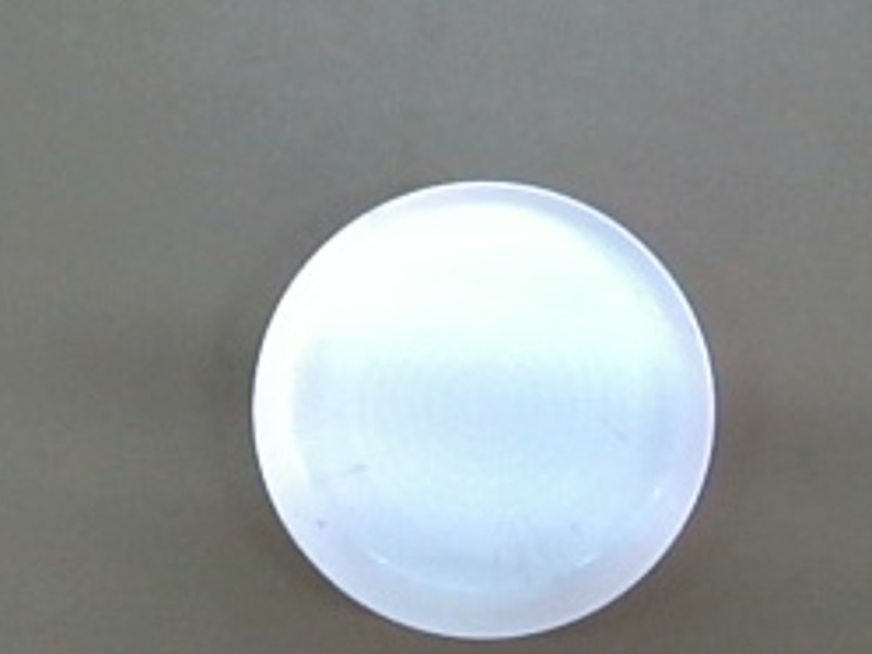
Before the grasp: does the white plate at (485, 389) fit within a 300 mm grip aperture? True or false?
true
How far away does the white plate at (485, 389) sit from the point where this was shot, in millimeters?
about 552 mm
